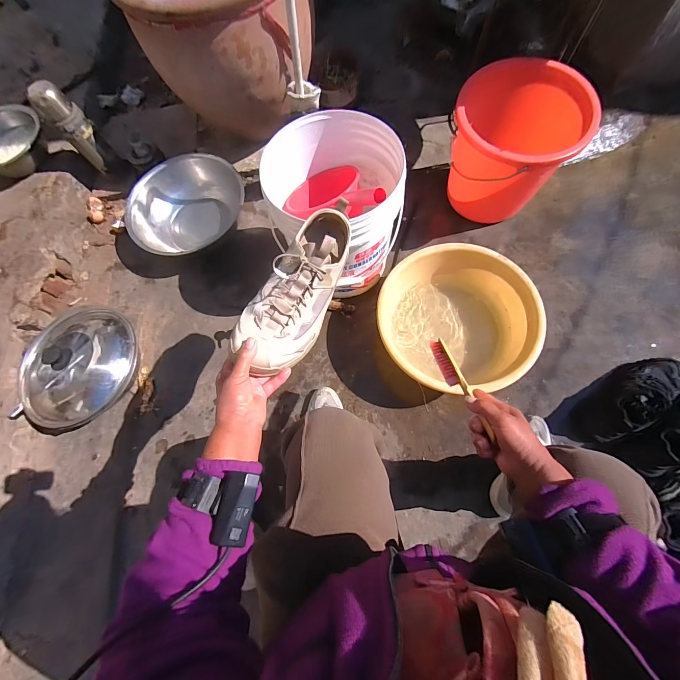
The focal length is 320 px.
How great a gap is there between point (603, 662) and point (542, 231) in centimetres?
115.3

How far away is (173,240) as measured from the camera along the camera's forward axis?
3.872 ft

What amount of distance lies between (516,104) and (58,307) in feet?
5.117

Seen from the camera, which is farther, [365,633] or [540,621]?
[365,633]

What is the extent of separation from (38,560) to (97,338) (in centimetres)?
59.8

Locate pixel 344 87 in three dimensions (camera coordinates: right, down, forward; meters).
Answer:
(0.017, -0.902, 1.152)

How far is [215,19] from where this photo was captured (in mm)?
772

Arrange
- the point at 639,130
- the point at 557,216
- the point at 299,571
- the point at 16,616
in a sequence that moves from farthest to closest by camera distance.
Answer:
the point at 639,130, the point at 557,216, the point at 16,616, the point at 299,571

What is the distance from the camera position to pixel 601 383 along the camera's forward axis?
85.8 centimetres

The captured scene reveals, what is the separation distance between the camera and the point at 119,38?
142.0 centimetres

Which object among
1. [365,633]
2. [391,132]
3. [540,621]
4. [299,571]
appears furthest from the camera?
[391,132]

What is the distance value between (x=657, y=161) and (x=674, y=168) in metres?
0.060

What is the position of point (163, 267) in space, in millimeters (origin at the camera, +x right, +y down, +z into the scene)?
(-606, -247, 1105)

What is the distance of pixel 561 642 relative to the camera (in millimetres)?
159

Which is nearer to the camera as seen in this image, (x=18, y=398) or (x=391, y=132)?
(x=391, y=132)

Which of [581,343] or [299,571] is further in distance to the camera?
[581,343]

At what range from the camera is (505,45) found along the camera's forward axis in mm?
1317

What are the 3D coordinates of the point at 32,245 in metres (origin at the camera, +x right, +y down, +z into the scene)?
(-1.019, -0.311, 1.066)

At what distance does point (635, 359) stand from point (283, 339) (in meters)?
1.010

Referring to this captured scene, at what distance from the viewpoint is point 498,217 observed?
1.080 m

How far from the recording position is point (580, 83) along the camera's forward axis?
0.822 m

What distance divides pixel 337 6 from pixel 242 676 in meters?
2.141

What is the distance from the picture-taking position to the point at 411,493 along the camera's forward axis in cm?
83.5
